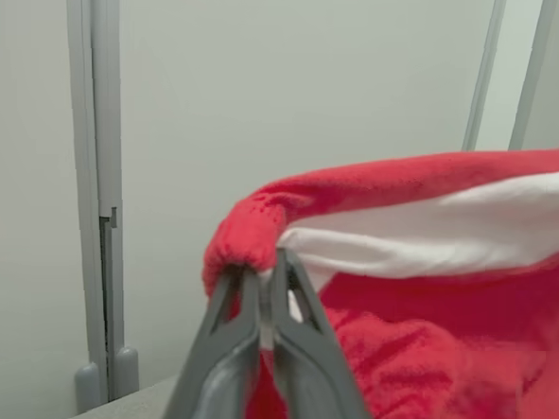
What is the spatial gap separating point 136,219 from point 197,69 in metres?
0.272

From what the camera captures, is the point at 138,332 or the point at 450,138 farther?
the point at 450,138

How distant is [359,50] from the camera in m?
1.029

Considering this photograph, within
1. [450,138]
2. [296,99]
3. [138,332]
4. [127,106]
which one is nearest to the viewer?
[127,106]

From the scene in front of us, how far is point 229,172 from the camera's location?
0.876 meters

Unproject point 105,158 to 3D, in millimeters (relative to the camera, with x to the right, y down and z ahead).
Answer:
(-268, -78, 714)

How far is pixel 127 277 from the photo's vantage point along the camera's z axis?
0.785 meters

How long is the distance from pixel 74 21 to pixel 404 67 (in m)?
0.781

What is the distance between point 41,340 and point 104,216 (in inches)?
8.45

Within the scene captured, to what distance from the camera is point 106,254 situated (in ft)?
2.472

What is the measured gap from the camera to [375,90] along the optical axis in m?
1.095

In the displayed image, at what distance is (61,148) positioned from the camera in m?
0.668

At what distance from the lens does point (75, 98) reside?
66.4 centimetres

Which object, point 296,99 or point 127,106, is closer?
point 127,106

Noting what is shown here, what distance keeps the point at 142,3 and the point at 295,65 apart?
0.327 metres

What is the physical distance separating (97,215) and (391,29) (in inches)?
30.39

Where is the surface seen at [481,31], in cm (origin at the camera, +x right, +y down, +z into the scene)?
(55.6, -48.8, 129.0)

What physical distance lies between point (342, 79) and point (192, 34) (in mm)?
377

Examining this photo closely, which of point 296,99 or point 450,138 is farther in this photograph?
point 450,138

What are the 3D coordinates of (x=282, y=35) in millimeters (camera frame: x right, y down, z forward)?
(5, -325, 882)

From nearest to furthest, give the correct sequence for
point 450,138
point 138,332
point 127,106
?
point 127,106
point 138,332
point 450,138

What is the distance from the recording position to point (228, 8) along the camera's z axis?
79.6cm

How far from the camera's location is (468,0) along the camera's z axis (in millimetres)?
1261
